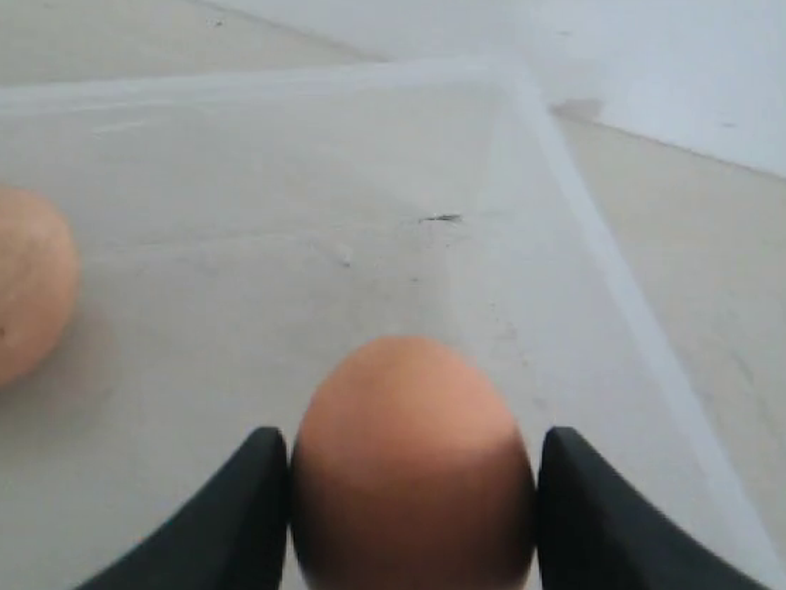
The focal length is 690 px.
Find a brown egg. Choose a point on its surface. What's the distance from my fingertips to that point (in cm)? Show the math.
Where the fingertips would meet: at (415, 478), depth ≈ 12.0 cm
Brown egg: at (412, 515), depth ≈ 9.9 cm
Forward = object depth − fingertip depth = 9.9 − 12.0 = -2.1 cm
Right of the fingertips ≈ 0.0 cm
Down from the fingertips ≈ 0.0 cm
Total distance = √(forward² + right² + down²) = √((-2.1)² + 0.0² + 0.0²) = 2.1 cm
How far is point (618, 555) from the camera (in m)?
0.084
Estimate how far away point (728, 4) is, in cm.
24.7
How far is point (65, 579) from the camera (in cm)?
16.9
